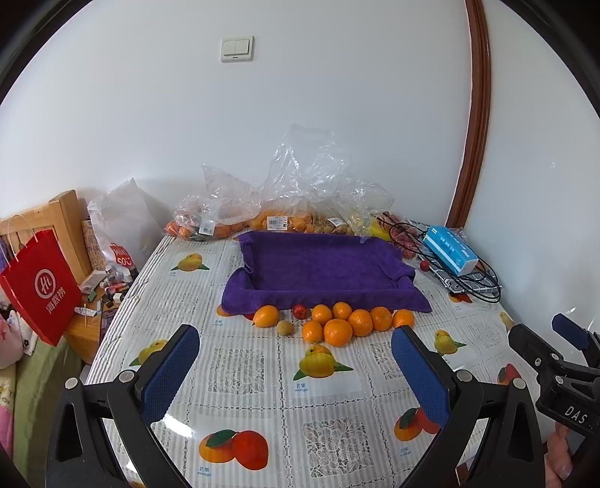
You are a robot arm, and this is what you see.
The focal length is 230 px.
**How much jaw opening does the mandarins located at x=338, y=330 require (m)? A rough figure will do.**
0.04 m

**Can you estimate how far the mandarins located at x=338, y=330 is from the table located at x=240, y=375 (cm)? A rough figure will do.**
15 cm

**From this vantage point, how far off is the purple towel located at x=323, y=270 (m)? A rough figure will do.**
0.49 m

